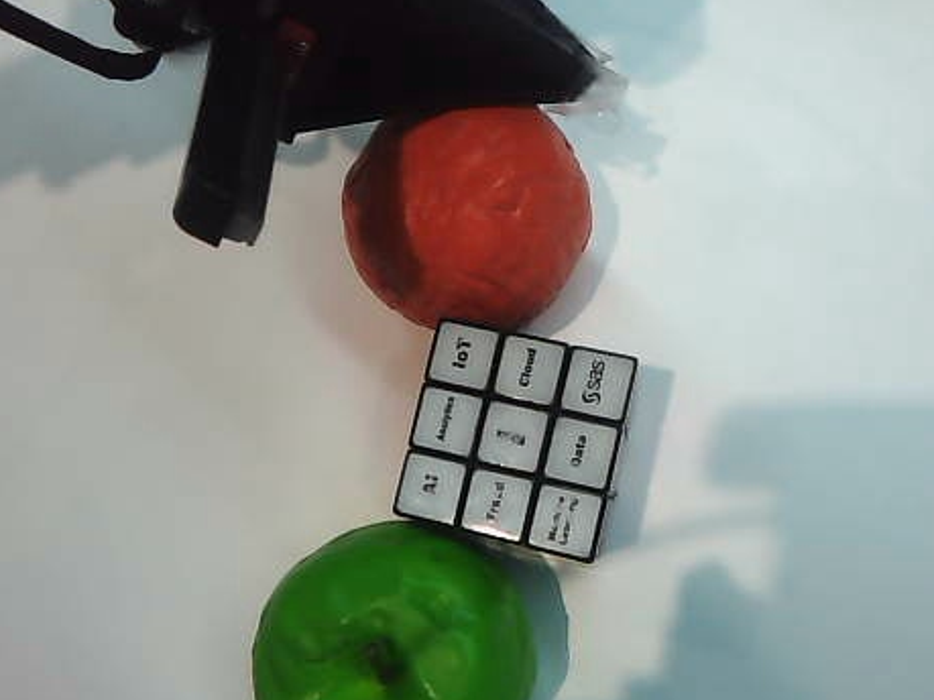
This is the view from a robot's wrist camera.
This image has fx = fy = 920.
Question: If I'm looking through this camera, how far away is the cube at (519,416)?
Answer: approximately 25.0 cm

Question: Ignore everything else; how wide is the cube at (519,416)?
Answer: approximately 5.5 cm

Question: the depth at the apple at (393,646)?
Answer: approximately 23.9 cm

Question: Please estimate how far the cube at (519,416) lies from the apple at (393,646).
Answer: approximately 6.9 cm

